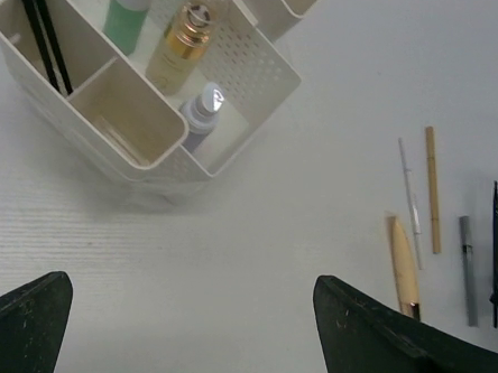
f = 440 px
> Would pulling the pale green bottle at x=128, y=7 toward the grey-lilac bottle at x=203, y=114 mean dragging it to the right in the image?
yes
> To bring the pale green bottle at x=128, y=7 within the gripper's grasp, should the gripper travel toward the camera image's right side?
no
